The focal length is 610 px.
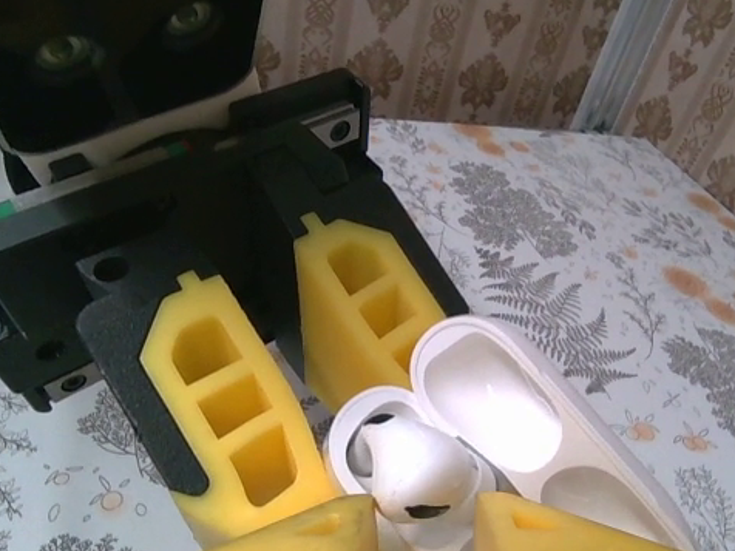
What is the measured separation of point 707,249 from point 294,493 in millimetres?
571

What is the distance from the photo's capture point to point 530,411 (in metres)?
0.097

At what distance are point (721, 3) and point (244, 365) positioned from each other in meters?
0.741

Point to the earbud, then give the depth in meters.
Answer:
(408, 471), 0.090 meters

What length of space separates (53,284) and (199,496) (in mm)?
55

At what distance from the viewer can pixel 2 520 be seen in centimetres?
26.3

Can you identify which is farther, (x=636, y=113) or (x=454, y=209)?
(x=636, y=113)

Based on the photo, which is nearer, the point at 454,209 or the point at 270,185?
the point at 270,185

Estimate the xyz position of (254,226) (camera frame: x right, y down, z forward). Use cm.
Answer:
(-2.6, -1.1, 14.2)

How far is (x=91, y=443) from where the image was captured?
29.8 centimetres

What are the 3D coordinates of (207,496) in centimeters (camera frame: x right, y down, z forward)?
(-2.6, 3.6, 10.0)

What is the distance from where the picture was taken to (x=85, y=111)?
99mm

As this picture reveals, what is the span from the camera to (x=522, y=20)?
2.315 ft

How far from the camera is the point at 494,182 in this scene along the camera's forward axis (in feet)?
1.894

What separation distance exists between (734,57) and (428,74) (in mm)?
338

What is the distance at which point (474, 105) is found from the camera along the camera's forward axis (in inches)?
30.05

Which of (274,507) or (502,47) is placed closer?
(274,507)

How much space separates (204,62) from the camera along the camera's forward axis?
0.104 metres
